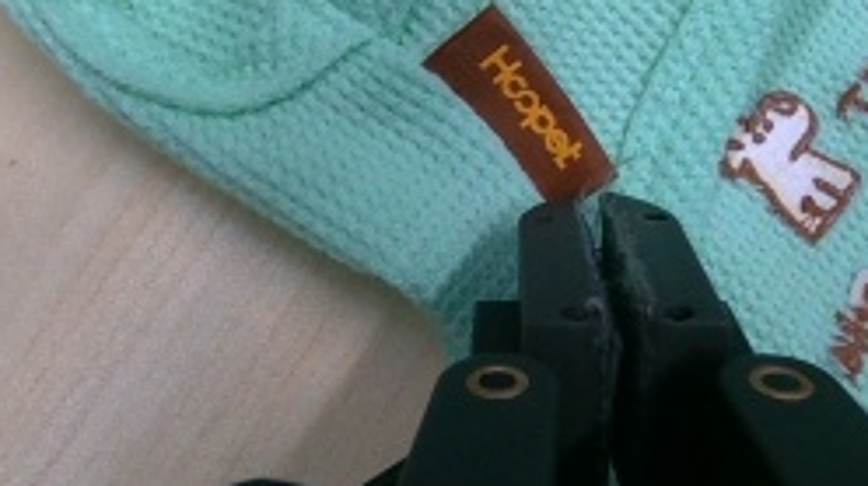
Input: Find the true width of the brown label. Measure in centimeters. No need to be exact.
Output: 1 centimetre
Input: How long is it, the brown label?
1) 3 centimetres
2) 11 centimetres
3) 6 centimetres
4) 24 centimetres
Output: 1)
